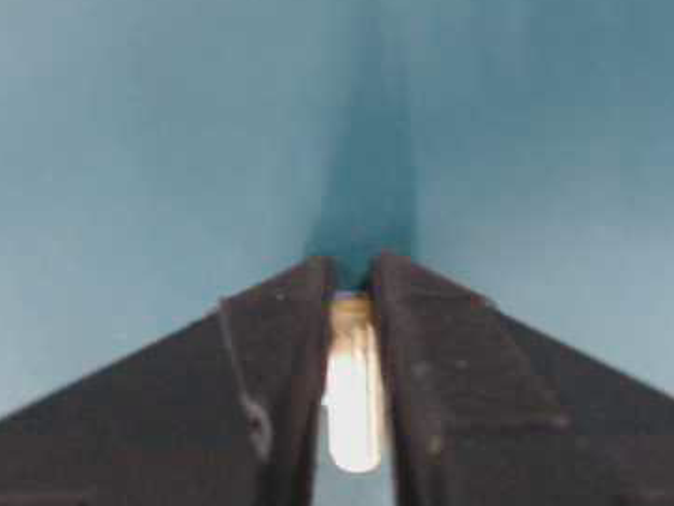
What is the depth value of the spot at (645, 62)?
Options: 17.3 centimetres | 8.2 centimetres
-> 17.3 centimetres
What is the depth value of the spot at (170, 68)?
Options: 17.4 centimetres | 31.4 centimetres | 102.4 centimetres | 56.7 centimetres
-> 17.4 centimetres
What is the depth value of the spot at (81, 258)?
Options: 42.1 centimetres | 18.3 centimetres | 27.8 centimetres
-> 18.3 centimetres
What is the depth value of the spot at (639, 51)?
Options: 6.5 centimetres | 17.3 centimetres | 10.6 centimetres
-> 17.3 centimetres
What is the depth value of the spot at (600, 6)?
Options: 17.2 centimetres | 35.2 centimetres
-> 17.2 centimetres
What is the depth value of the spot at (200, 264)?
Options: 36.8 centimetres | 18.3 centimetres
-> 18.3 centimetres
